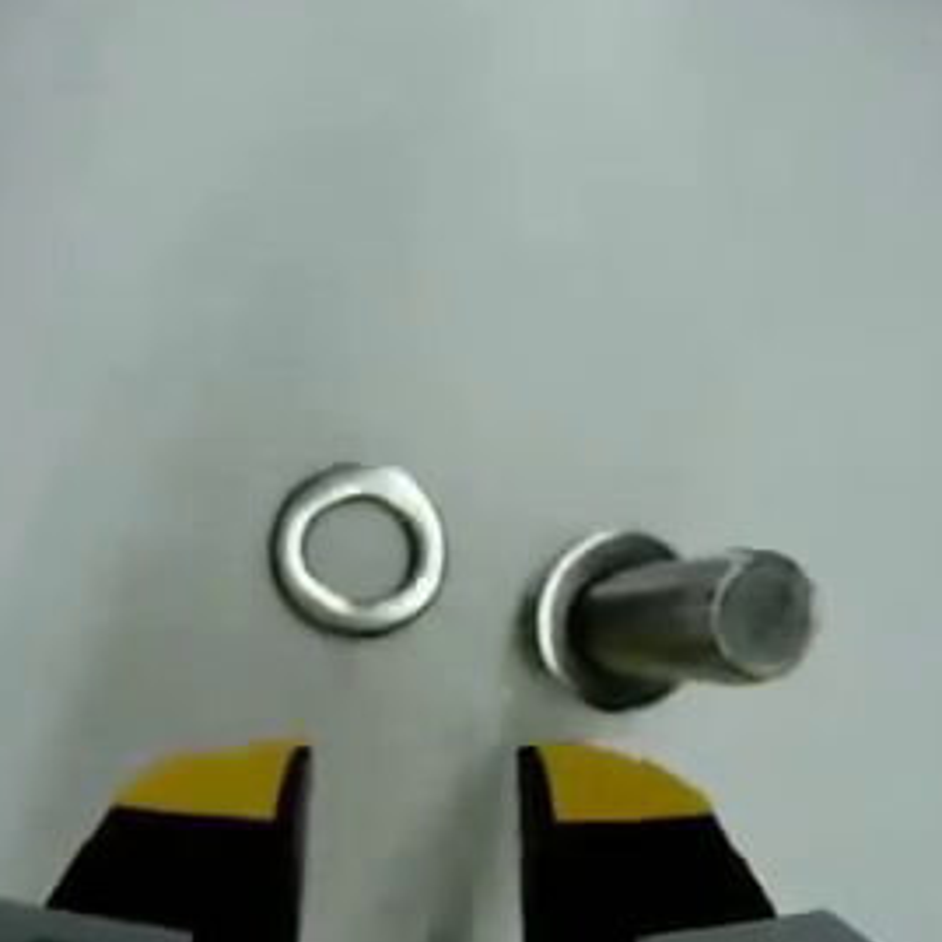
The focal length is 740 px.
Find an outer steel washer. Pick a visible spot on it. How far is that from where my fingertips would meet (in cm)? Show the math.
Where the fingertips would meet: pixel (410, 761), depth ≈ 12.5 cm
Outer steel washer: pixel (355, 618), depth ≈ 14.2 cm
Forward = object depth - fingertip depth = 14.2 - 12.5 = 1.7 cm
Right of the fingertips ≈ -1.1 cm
Down from the fingertips ≈ -2.3 cm
Straight-line distance = √(forward² + right² + down²) = √(1.7² + (-1.1)² + (-2.3)²) = 3.1 cm
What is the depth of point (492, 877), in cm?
13.0
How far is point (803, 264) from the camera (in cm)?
17.5
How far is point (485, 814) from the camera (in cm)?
13.4
